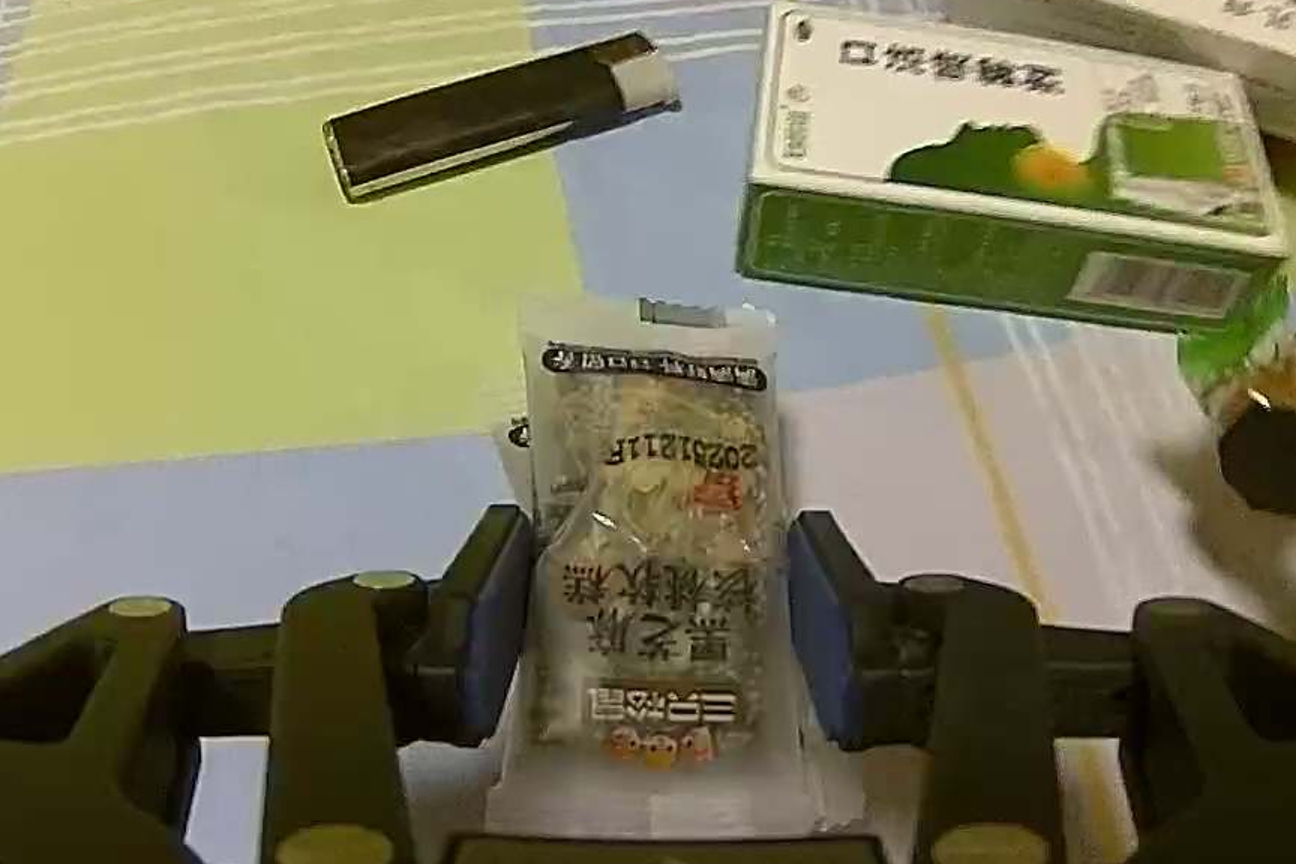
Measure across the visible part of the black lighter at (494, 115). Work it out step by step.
Real size ~ 8.1 cm
Edges: (331, 164), (668, 65)
Size in the image = sqrt((668 - 331)**2 + (164 - 65)**2) = 351 px
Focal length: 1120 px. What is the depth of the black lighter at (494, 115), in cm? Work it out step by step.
Depth = focal length * real size / size in the image = 1120 * 8.1 / 351 = 25.8 cm
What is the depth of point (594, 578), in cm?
13.8
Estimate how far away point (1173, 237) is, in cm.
20.6
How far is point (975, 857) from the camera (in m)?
0.060
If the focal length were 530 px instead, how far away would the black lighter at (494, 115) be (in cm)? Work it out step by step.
Depth = focal length * real size / size in the image = 530 * 8.1 / 351 = 12.2 cm
